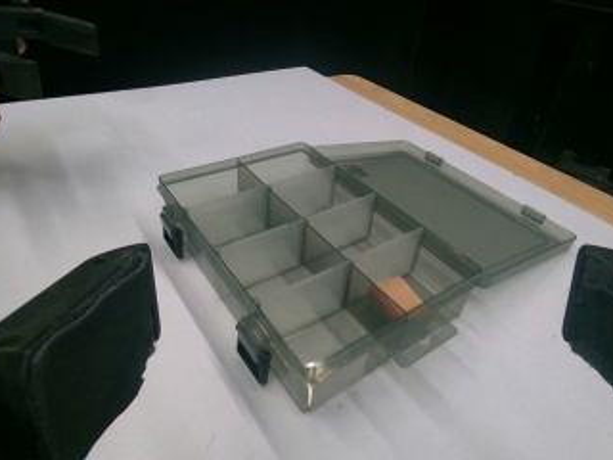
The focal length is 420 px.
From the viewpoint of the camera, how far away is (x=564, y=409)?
22.2 cm

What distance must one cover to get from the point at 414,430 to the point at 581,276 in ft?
0.518

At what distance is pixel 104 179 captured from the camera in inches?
14.94

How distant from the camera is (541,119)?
4.321 feet

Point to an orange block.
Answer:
[395,296]

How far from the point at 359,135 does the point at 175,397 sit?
36.0 centimetres

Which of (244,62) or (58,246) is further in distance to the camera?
(244,62)

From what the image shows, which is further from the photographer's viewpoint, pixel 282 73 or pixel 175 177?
pixel 282 73

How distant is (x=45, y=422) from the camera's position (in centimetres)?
5.7

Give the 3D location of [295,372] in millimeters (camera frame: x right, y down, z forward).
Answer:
(-5, 65, 190)

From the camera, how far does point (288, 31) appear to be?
1.061m

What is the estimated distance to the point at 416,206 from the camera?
36.2 centimetres

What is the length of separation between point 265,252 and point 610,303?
0.213 meters

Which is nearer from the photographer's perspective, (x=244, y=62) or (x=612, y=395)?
(x=612, y=395)

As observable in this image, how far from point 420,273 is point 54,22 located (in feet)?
1.132

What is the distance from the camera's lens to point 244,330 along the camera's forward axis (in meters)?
0.218

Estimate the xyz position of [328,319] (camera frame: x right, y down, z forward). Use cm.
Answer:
(1.4, 5.6, 26.2)

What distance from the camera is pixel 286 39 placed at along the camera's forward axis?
1066 millimetres
